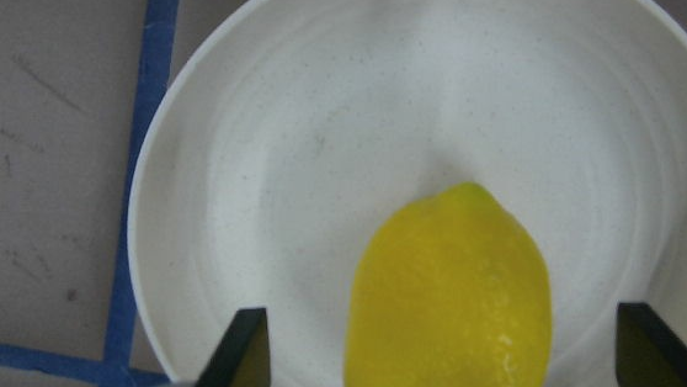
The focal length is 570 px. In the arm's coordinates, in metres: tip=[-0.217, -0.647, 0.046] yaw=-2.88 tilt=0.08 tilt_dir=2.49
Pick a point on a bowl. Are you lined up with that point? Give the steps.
Bowl: pixel (411, 65)
Spot straight below the gripper: (439, 320)
Gap right in the image ≈ -0.003 m
Gap up in the image ≈ 0.068 m
Image right, in the arm's axes = (cos(yaw), sin(yaw)) = (cos(-2.88), sin(-2.88)) = (-0.966, -0.259)
Image up, in the arm's axes = (-sin(yaw), cos(yaw)) = (0.259, -0.966)
Move = gap right × image right + gap up × image up = -0.003 × (-0.966, -0.259) + 0.068 × (0.259, -0.966) = (0.021, -0.065) m
Target = tip + move = (-0.217, -0.647) + (0.021, -0.065) = (-0.196, -0.712) m
Distance to move = √(0.021² + (-0.065)²) = 0.068 m
Lined up (within 0.02 m)? 0.068 ≥ 0.02, so no
